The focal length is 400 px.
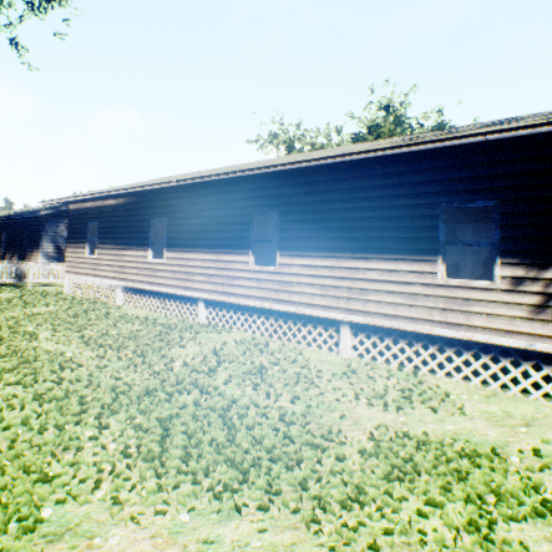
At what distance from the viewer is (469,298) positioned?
26.4 feet

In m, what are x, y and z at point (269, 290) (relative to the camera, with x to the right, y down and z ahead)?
(-0.21, 0.36, 10.95)

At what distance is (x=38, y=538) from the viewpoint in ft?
9.87

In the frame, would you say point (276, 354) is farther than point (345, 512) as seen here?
Yes

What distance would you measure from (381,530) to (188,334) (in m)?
8.07

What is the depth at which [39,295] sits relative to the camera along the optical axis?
1679 centimetres

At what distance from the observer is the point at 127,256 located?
1531cm

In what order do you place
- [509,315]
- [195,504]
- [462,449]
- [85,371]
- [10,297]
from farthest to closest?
[10,297], [509,315], [85,371], [462,449], [195,504]

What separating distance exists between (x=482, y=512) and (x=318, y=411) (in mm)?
2522

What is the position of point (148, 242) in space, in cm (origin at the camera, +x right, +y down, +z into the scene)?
(-477, -129, 1444)

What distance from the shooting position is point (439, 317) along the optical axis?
27.4 ft

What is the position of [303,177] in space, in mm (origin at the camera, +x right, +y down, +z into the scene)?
(685, -2587, 10267)

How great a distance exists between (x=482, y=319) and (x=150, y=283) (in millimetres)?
10605

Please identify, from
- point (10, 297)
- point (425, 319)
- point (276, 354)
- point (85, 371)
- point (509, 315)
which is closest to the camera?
point (85, 371)

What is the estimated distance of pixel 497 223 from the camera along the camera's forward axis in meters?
7.71

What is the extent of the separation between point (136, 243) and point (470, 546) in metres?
13.8

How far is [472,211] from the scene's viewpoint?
13.7 m

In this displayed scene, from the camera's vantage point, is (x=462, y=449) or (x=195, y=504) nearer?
(x=195, y=504)

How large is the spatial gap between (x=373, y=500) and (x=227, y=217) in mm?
9183

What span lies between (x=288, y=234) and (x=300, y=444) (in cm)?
643

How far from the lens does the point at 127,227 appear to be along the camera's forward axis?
15.4m

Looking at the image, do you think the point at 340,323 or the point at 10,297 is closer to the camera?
the point at 340,323

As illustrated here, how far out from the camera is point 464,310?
8098 millimetres
